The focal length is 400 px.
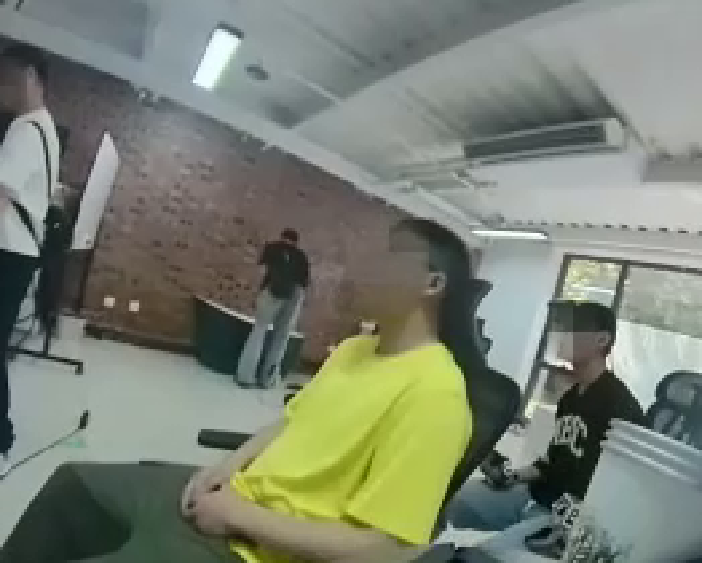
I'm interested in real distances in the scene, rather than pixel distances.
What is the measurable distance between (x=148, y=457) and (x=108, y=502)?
4.760 feet

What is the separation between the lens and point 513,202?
5086 millimetres

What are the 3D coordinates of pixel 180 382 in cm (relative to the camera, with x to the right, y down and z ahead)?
(-142.7, 79.1, 333.1)

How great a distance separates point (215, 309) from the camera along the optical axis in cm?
397.3

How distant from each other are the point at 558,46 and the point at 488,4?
20.03 inches

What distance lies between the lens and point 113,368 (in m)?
3.172

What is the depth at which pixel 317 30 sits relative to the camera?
2.959 m

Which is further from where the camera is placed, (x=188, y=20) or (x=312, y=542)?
(x=188, y=20)

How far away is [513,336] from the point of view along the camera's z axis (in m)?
5.394

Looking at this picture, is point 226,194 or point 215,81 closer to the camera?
point 215,81

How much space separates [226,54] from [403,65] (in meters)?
1.266

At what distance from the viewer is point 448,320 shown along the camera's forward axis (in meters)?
0.837

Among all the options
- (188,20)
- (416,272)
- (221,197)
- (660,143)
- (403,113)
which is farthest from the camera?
(221,197)

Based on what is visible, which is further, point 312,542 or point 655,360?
point 655,360

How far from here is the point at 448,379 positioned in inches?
27.98

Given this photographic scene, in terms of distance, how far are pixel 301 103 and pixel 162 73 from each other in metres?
1.436

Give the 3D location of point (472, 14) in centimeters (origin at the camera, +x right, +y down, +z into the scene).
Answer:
(65.2, -164.6, 222.7)

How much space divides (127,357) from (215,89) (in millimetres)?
2766

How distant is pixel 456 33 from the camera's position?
233.5cm

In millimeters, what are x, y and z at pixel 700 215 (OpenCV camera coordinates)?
(3510, -816, 3229)

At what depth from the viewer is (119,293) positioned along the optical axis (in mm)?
3995

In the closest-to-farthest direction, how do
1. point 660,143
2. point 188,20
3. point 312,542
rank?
point 312,542
point 660,143
point 188,20

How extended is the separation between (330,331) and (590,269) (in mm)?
3612
